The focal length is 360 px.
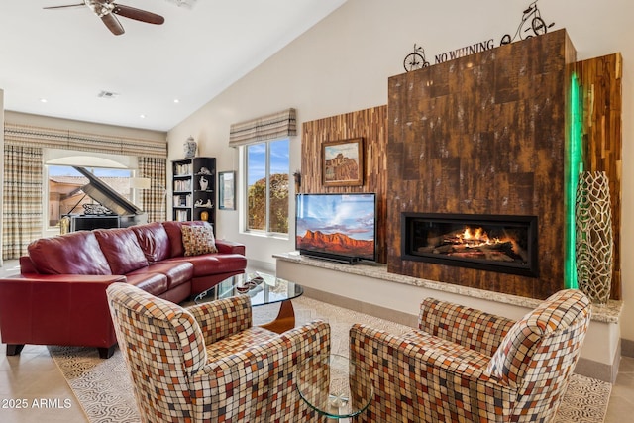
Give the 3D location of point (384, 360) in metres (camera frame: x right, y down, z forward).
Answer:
(0.30, 0.65, 1.56)

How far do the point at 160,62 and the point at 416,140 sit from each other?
4.17m

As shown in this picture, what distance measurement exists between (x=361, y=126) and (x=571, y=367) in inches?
136

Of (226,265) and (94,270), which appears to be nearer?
(94,270)

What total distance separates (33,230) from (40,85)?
284 centimetres

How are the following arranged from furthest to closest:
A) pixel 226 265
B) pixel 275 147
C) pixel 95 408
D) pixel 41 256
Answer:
pixel 275 147 > pixel 226 265 > pixel 41 256 > pixel 95 408

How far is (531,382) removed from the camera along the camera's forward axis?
121cm

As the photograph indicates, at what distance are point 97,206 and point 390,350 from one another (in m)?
6.50

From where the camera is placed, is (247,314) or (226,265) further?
(226,265)

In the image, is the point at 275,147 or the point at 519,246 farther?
the point at 275,147

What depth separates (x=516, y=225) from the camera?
2855mm

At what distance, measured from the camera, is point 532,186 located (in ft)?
9.01

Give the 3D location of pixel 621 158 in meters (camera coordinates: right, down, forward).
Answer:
(2.32, -0.41, 2.72)

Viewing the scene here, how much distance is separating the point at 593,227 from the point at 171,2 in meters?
4.67

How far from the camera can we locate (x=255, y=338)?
2021 mm

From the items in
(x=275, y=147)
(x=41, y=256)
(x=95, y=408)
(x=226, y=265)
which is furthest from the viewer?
(x=275, y=147)

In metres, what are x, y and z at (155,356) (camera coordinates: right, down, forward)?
(-0.58, 0.52, 1.28)

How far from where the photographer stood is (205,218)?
704 centimetres

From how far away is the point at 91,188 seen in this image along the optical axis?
6.09 meters

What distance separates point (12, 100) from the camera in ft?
20.2

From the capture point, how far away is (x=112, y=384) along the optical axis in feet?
7.52

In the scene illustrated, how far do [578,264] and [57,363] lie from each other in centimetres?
385

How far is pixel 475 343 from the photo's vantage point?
1895 millimetres
